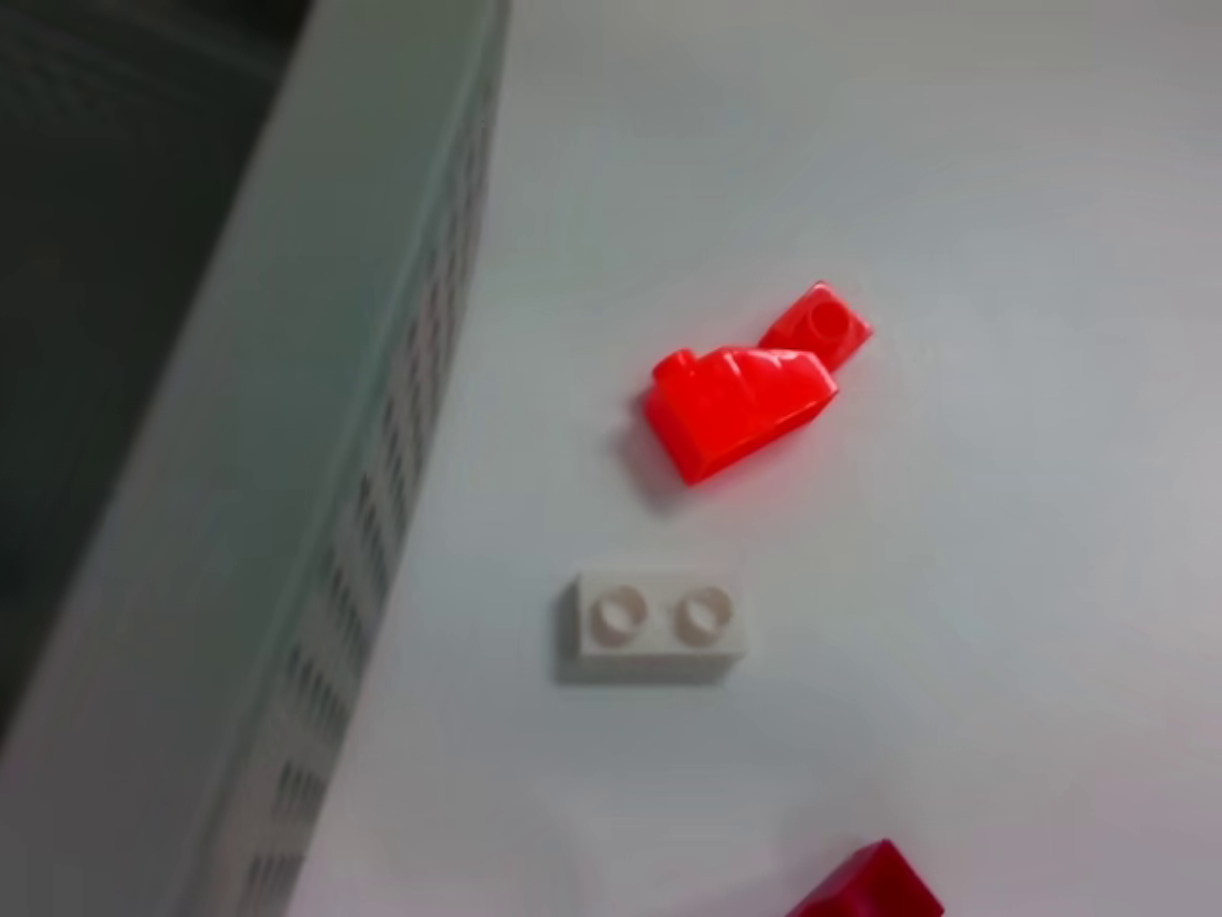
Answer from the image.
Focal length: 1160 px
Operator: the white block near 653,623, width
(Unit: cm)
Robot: 2.1 centimetres.
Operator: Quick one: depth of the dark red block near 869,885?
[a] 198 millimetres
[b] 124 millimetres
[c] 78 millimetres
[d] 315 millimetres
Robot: a
